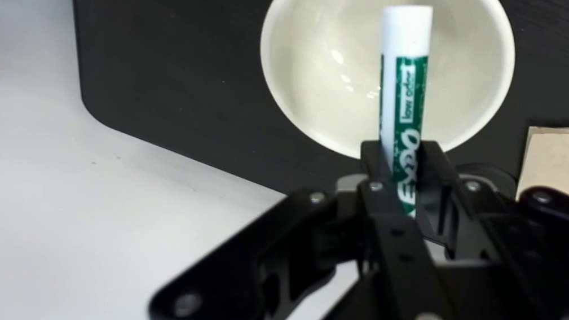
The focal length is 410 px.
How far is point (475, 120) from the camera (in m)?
0.22
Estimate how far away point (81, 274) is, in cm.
39.3
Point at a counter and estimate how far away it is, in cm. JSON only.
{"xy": [185, 60], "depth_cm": 30.6}
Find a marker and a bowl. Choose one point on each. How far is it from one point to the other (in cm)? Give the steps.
Marker: at (404, 99), depth ≈ 15.1 cm
Bowl: at (309, 76), depth ≈ 24.1 cm
Offset across the image ≈ 4.2 cm
Depth offset = 24.1 - 15.1 = 9.0 cm
Total distance = sqrt(offset across the image^2 + depth offset^2) = sqrt(4.2^2 + 9.0^2) = 9.9 cm
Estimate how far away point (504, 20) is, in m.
0.18
